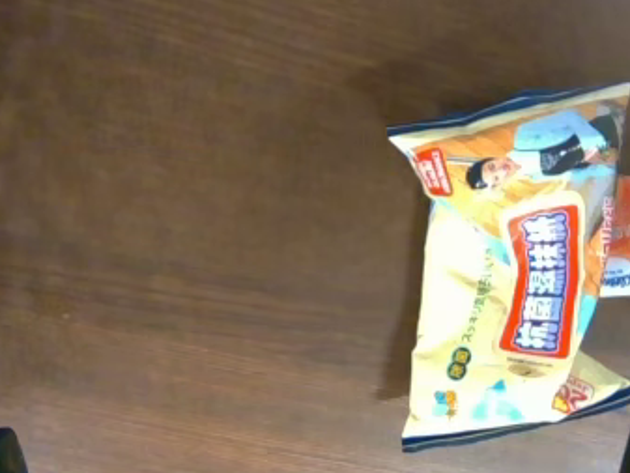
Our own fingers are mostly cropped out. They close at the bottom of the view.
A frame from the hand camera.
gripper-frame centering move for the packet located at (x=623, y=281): Right by 182 millimetres and down by 113 millimetres.
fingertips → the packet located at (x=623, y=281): 334 millimetres.
